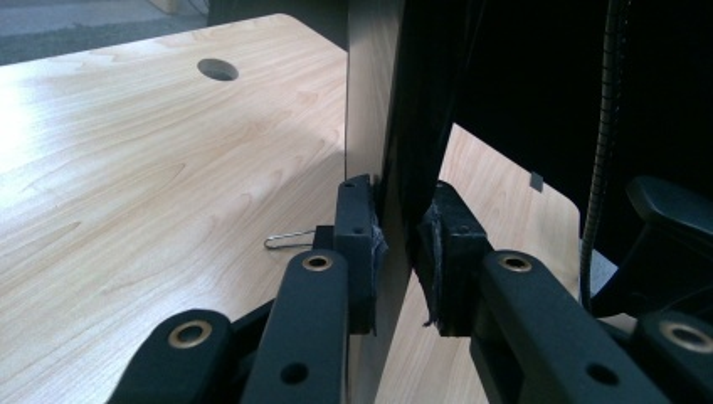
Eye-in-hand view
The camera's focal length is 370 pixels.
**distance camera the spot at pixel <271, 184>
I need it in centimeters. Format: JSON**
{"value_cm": 36.0}

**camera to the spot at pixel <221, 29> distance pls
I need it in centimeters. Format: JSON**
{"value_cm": 52.3}

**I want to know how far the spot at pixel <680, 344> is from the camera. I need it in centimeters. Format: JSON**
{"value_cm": 5.7}

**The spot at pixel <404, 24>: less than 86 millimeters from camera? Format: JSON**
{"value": true}

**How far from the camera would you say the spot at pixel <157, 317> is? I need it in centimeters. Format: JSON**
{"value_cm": 24.2}

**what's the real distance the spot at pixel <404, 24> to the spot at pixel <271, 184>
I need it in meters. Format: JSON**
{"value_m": 0.308}

